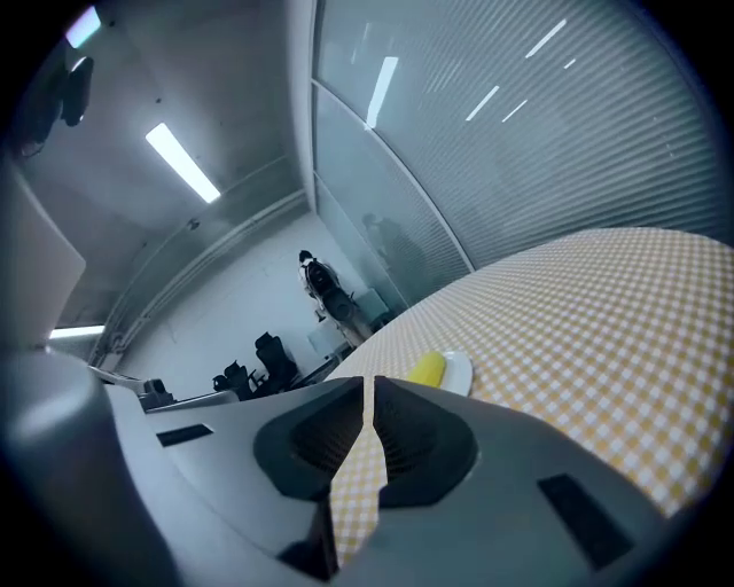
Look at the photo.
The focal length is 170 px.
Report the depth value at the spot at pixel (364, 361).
1.7 ft

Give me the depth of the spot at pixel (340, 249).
9.2 ft

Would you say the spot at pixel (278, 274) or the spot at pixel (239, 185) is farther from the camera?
the spot at pixel (278, 274)

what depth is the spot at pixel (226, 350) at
8.0 ft

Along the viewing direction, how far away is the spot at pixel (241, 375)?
6.4 ft

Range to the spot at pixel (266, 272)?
8.8 ft

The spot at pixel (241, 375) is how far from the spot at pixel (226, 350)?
2.8 ft

